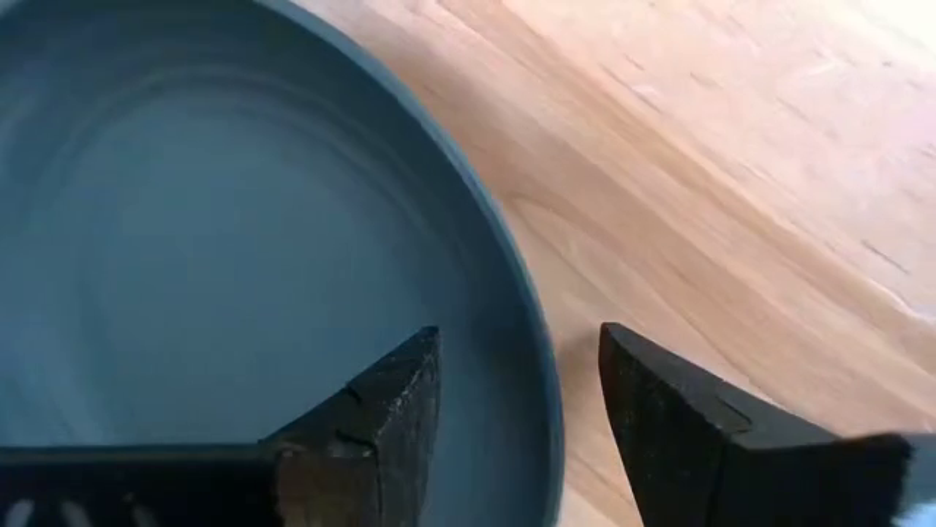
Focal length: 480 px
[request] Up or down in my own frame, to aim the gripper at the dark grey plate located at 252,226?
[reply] It's up in the gripper's frame.
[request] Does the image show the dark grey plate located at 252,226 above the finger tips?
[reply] Yes.
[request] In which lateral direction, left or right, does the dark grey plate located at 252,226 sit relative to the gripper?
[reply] Hmm, left.
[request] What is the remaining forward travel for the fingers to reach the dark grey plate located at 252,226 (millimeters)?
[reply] 26 millimeters in the pointing direction.
